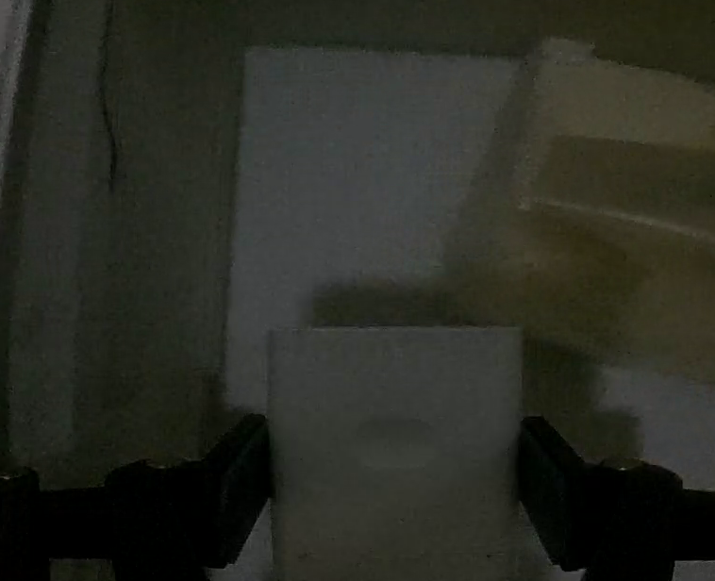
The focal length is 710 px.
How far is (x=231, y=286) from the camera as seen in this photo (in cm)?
22.8

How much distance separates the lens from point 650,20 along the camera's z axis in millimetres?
178

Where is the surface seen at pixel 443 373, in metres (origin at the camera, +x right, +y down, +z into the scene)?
(0.016, 0.016, 0.134)

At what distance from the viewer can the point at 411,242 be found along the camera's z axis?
225mm

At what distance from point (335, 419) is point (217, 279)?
0.320 ft

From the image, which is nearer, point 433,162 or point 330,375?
point 330,375

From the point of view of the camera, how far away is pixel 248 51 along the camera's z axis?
225mm

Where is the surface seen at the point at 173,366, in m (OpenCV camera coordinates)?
(-0.052, 0.021, 0.193)

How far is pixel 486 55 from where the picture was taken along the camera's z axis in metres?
0.219

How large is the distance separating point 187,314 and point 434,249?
3.15 inches

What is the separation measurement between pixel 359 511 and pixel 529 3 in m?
0.140

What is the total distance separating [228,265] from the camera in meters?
0.226

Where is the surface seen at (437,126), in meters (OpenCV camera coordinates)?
(0.025, -0.053, 0.223)

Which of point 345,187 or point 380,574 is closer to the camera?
point 380,574

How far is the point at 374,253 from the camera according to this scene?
0.741ft

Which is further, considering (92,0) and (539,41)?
(539,41)

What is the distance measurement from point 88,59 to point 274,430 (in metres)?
0.083

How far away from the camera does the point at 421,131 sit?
22.4cm

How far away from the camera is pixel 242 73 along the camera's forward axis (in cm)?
22.3

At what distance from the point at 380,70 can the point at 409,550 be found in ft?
0.502

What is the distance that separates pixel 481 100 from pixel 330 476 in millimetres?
139
